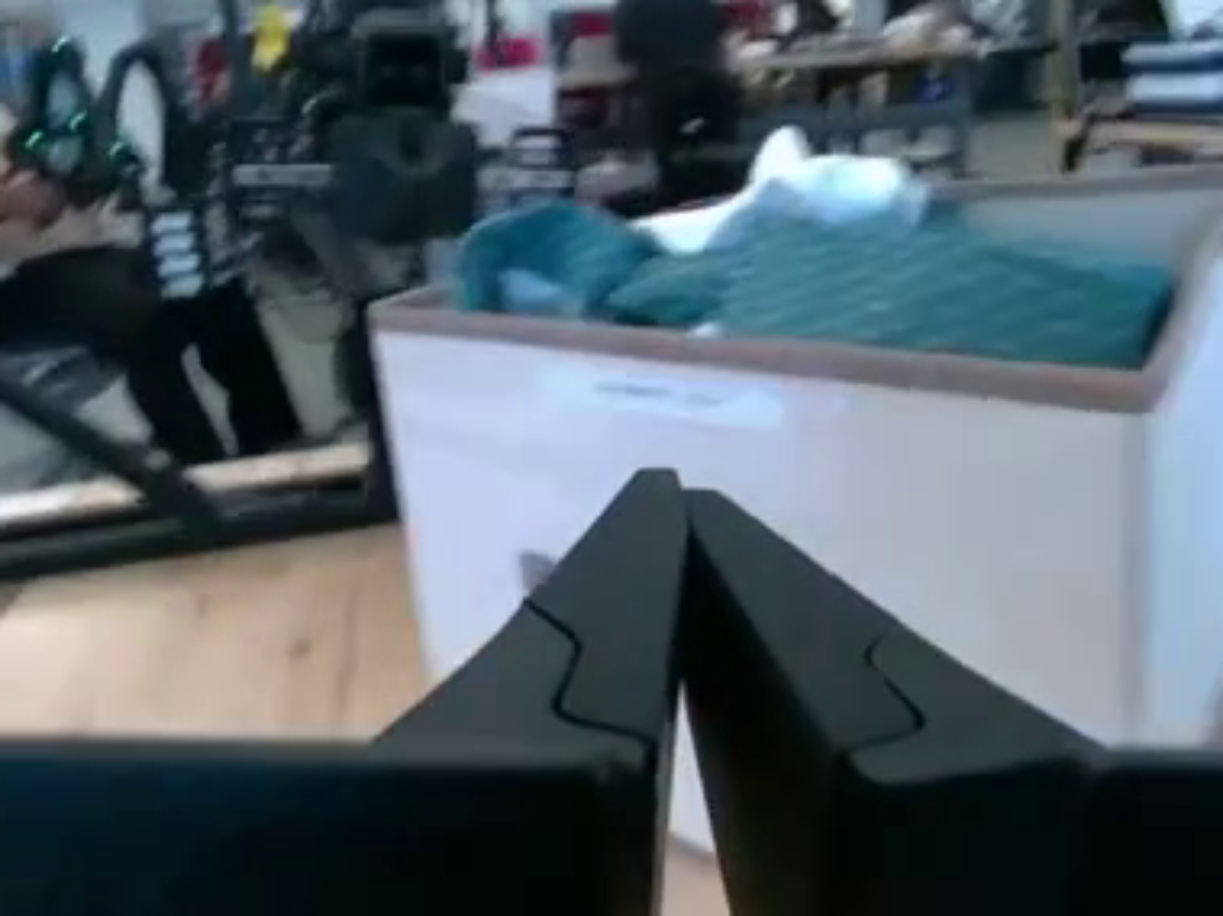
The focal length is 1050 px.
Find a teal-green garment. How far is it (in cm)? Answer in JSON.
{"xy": [943, 288], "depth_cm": 31.5}
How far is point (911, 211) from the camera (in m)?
0.363
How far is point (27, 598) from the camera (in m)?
0.687
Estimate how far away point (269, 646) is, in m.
0.594
